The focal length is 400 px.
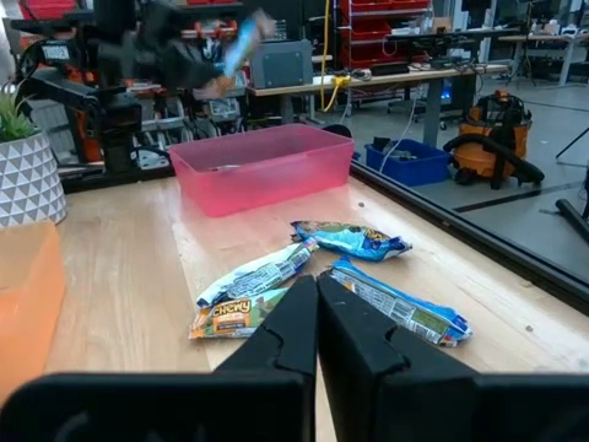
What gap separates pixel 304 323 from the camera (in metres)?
0.08

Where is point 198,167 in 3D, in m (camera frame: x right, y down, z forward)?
(-0.171, -0.094, 0.694)

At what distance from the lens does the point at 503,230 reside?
92.82 inches

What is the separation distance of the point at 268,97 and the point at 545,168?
2303 millimetres

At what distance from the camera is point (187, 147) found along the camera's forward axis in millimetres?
677

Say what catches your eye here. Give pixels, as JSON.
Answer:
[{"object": "loose bars", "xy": [287, 276]}]

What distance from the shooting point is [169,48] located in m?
0.52

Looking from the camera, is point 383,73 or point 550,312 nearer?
point 550,312

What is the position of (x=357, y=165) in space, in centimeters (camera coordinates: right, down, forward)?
(10.5, -9.3, 67.1)

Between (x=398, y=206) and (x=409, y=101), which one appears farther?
(x=409, y=101)

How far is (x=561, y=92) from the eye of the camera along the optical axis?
5.41 metres

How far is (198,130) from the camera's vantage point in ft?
8.38

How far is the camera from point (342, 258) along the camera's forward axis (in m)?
0.44

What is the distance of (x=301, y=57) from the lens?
2.49 m

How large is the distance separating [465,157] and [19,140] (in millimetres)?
2967

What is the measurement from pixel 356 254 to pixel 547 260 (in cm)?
18.1

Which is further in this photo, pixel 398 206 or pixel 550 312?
pixel 398 206

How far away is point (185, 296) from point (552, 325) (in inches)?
12.71
